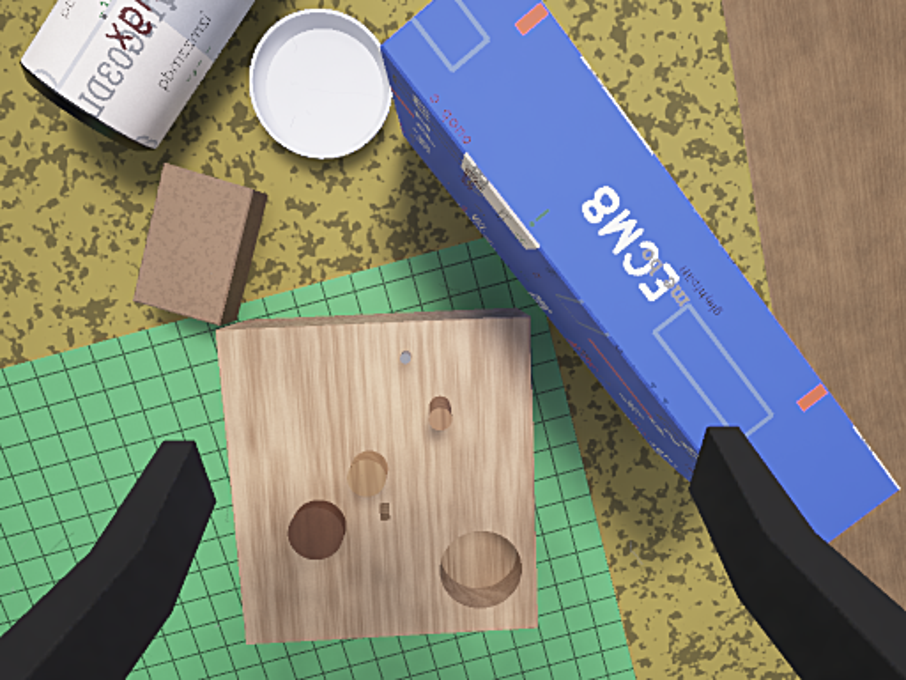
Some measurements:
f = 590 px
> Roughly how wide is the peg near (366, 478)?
0.016 meters.
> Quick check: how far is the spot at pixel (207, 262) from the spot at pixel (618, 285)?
0.175 meters.
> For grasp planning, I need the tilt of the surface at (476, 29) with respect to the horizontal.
0 deg.
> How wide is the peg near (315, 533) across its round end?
0.023 meters.
